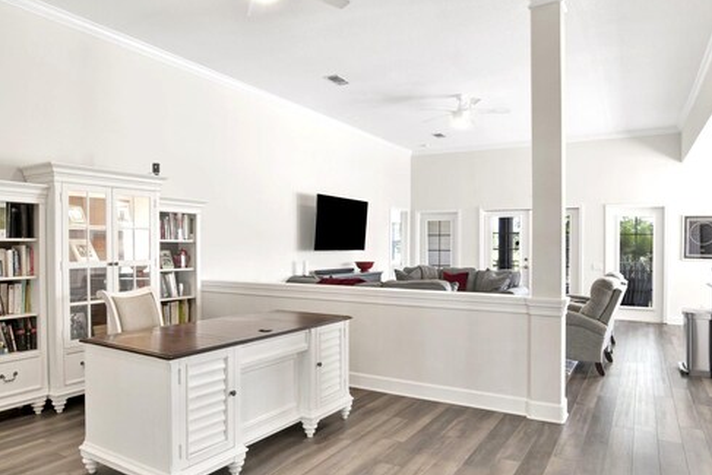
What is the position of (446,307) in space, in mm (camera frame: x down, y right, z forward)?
(574, 737, 4241)

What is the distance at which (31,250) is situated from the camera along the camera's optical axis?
4.00 m

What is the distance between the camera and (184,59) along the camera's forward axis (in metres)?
5.48

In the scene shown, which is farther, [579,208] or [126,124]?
[579,208]

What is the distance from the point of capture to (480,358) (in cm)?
412

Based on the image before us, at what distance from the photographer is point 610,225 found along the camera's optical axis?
351 inches

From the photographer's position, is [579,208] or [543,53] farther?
[579,208]

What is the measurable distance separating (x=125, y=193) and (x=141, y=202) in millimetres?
200

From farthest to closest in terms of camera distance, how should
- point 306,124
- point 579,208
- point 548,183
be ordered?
point 579,208, point 306,124, point 548,183

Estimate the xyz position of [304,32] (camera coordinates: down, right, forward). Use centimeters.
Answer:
(-186, -47, 479)

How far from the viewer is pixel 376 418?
3.85m

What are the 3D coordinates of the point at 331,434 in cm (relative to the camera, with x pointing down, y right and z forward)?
(135, -17, 352)

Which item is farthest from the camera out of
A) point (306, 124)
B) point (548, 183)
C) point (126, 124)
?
point (306, 124)

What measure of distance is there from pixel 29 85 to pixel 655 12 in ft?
16.9

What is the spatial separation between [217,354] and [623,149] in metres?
8.26

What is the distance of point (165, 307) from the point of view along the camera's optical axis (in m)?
5.12

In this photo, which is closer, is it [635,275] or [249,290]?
[249,290]

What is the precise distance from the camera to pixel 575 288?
916cm

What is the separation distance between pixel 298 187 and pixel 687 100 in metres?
5.27

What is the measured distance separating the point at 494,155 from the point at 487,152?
6.1 inches

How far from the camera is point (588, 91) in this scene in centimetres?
652

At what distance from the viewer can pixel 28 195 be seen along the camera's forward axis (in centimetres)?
388

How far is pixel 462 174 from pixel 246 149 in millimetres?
5077
